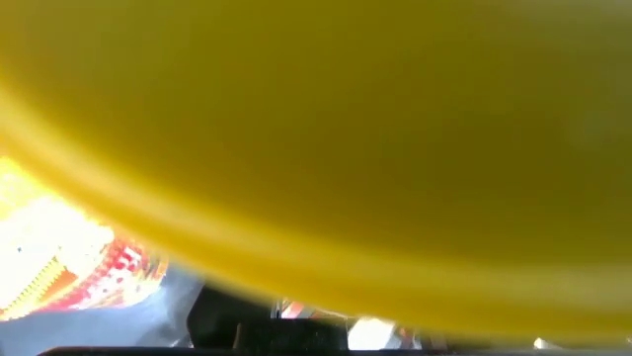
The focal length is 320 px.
Prompt: Is the point at (133,260) located more distant from the camera compared to the point at (45,283)?
1. No
2. Yes
Response: 2.

Prompt: Is the point at (89,229) more than 8 cm from where the picture was taken?
1. Yes
2. No
Response: 1.

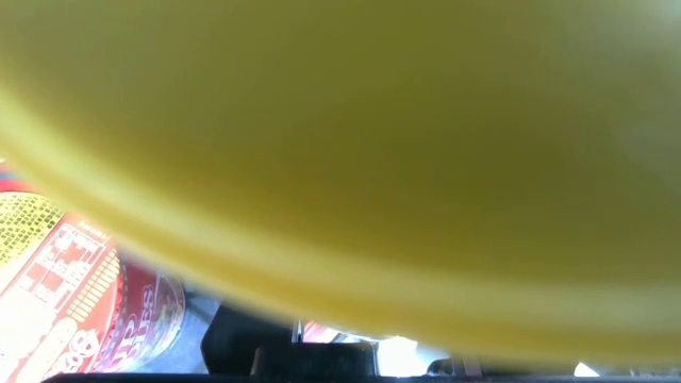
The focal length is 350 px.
Prompt: Is the point at (114,265) more than 28 cm from where the picture was taken?
1. No
2. Yes
Response: 1.

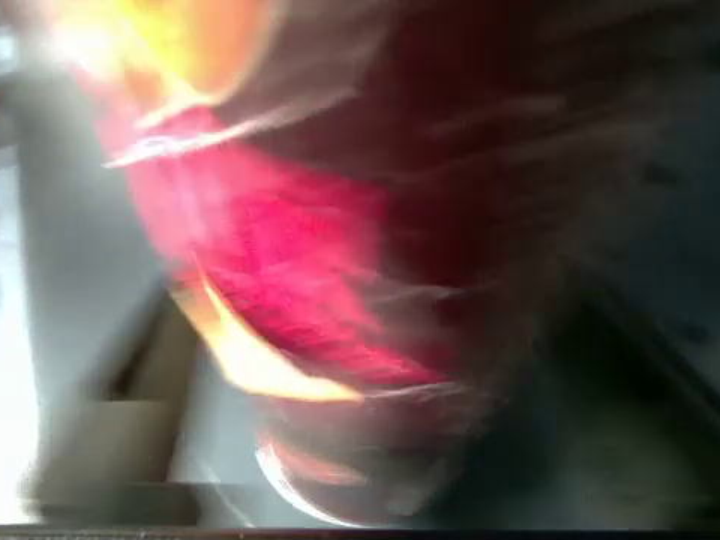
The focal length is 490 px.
Prompt: Is the point at (656,266) more than 29 cm from where the picture was taken?
1. Yes
2. No
Response: 2.

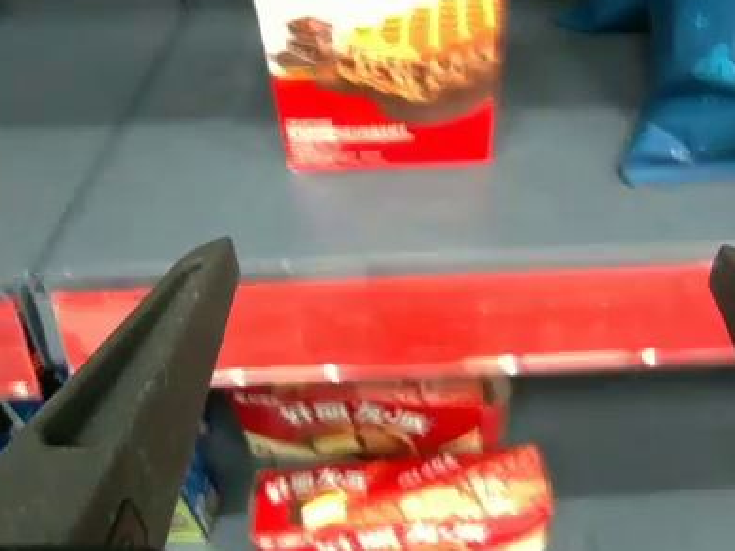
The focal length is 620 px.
Prompt: Is the point at (519,154) more than 20 cm from where the picture was taken?
1. Yes
2. No
Response: 1.

